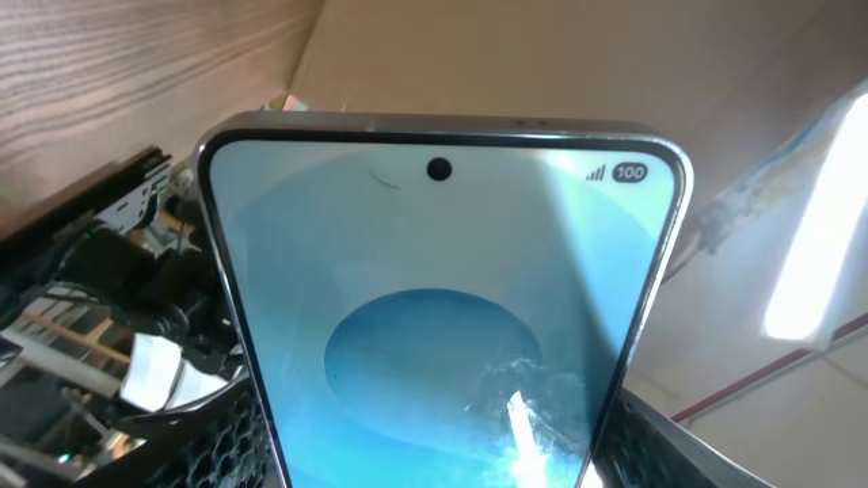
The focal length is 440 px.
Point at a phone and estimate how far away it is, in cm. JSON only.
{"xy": [441, 244], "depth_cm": 6.7}
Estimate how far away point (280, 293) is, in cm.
7.3
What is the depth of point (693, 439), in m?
0.07
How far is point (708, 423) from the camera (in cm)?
217.9
